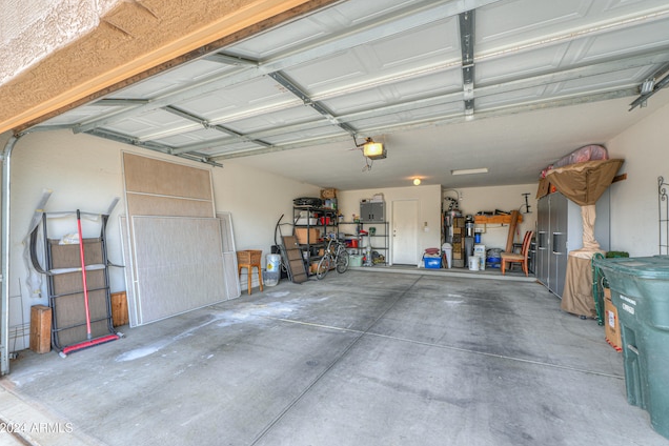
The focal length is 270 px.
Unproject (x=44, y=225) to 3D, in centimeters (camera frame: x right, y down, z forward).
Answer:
(-310, 3, 291)

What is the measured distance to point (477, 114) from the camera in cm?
292

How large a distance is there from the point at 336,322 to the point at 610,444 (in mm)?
2586

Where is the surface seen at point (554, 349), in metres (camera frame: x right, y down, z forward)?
(2.25, 1.29, 2.77)

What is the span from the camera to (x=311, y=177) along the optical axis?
6913 mm

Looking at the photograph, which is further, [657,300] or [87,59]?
[657,300]

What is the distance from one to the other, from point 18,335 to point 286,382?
2.97 meters

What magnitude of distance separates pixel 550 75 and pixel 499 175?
192 inches

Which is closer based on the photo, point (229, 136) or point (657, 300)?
point (657, 300)

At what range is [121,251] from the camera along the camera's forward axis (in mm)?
3691

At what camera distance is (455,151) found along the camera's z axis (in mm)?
4577

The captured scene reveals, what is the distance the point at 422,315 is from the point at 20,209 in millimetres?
4946

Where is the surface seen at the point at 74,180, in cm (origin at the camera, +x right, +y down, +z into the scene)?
(-319, -52, 333)

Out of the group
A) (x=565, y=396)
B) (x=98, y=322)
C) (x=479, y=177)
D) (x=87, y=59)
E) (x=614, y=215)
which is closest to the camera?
(x=87, y=59)

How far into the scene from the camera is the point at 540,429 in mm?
1700

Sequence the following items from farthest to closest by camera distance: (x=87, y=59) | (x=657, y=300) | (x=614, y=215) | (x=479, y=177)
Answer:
(x=479, y=177) > (x=614, y=215) > (x=657, y=300) > (x=87, y=59)

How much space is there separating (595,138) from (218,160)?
5964 millimetres

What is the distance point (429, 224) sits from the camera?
27.1ft

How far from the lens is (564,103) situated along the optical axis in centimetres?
265

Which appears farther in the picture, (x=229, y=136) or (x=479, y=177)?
(x=479, y=177)

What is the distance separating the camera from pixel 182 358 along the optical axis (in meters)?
2.68

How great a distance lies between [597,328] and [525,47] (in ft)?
11.3

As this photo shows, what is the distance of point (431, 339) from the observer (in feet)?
10.1
